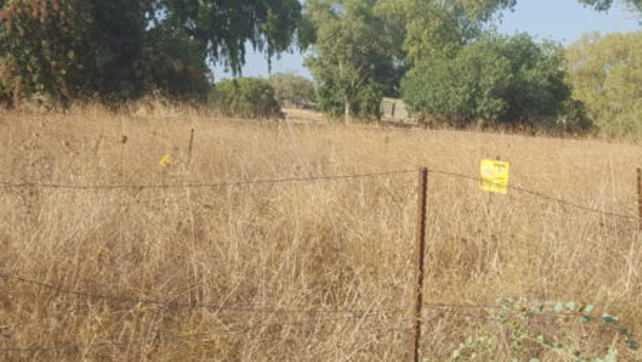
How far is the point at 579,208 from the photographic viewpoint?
6157mm

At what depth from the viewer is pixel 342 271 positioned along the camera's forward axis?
17.4 ft

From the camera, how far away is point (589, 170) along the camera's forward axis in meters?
8.94

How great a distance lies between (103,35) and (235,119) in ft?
15.0

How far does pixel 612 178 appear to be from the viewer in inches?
327

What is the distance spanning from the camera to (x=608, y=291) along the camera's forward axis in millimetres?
4834

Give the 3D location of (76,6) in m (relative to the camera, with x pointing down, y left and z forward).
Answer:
(-3.04, 4.17, 14.68)

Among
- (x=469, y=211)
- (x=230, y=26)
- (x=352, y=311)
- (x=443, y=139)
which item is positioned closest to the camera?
(x=352, y=311)

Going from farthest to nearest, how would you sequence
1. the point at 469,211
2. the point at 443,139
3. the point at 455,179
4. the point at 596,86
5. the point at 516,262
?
the point at 596,86
the point at 443,139
the point at 455,179
the point at 469,211
the point at 516,262

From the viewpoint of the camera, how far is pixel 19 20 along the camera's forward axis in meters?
14.3

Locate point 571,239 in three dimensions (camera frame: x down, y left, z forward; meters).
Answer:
(0.41, -1.75, 5.55)

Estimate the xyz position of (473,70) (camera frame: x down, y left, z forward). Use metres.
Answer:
(-3.95, -5.51, 28.68)

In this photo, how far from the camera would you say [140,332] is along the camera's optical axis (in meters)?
4.27

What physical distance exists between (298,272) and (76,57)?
10948 millimetres

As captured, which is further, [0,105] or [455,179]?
[0,105]

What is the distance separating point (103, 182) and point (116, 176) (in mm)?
419

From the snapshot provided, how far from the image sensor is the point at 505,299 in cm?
382

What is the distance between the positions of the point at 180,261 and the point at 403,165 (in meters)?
4.45

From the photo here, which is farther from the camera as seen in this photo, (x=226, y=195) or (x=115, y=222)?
(x=226, y=195)

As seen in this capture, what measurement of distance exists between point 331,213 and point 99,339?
2224 millimetres

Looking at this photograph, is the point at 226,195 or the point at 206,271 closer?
the point at 206,271

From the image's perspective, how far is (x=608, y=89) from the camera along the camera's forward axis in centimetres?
4536

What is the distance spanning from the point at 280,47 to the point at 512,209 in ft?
84.4
